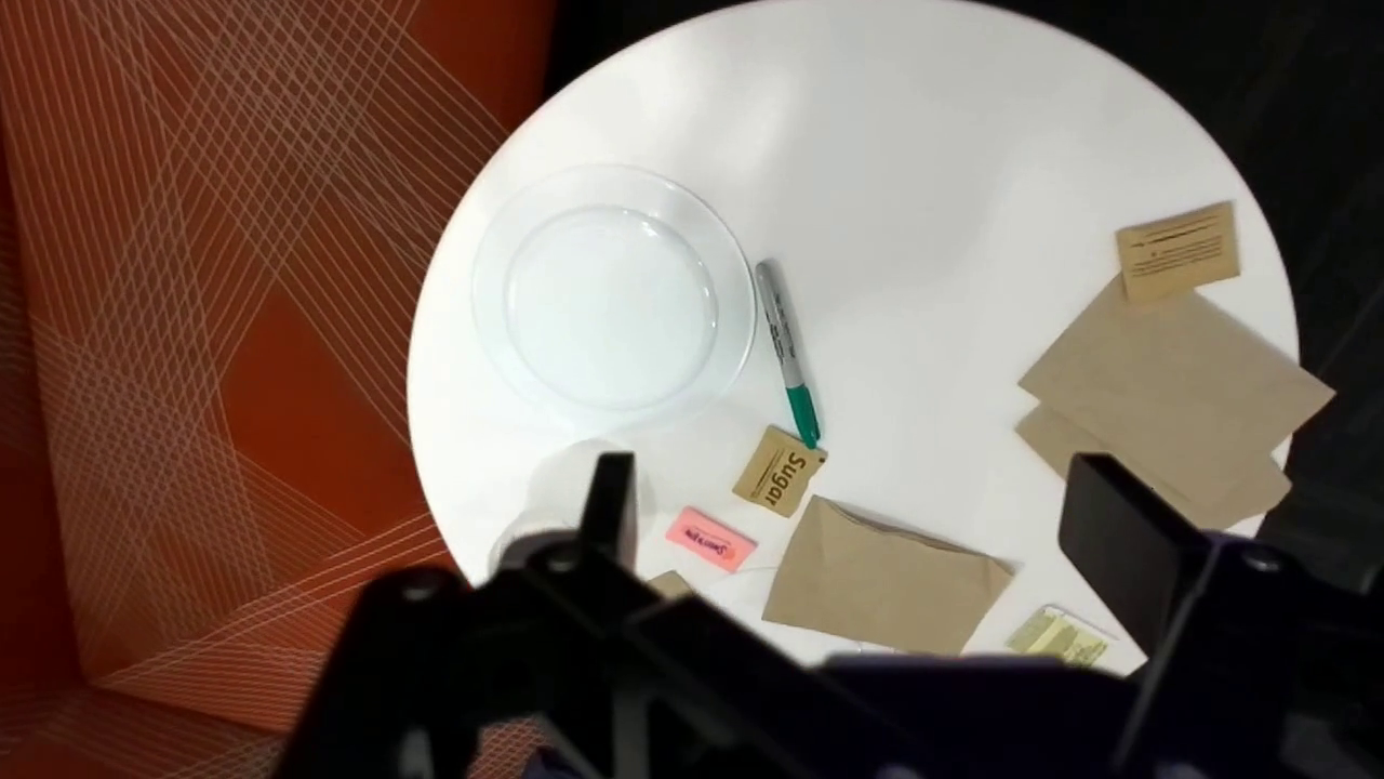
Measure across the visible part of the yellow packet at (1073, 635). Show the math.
Physical size ≈ 7.4 cm
Edge pixels: (1019, 625), (1112, 643)
Size in the image = √((1112 - 1019)² + (643 - 625)²) = 95 px
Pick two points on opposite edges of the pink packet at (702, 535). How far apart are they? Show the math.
Physical size ≈ 6.2 cm
Edge pixels: (674, 520), (745, 558)
Size in the image = √((745 - 674)² + (558 - 520)²) = 81 px
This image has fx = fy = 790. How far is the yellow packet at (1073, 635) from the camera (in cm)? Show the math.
Depth = focal length · physical size / size in the image = 790 · 7.4 / 95 = 61.5 cm
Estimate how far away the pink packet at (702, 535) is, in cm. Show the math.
Depth = focal length · physical size / size in the image = 790 · 6.2 / 81 = 60.5 cm
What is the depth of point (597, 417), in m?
0.558
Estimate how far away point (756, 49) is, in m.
0.441
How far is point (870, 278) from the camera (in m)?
0.501
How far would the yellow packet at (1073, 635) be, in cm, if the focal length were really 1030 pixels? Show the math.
Depth = focal length · physical size / size in the image = 1030 · 7.4 / 95 = 80.2 cm
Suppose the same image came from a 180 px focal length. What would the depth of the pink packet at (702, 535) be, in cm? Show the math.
Depth = focal length · physical size / size in the image = 180 · 6.2 / 81 = 13.8 cm
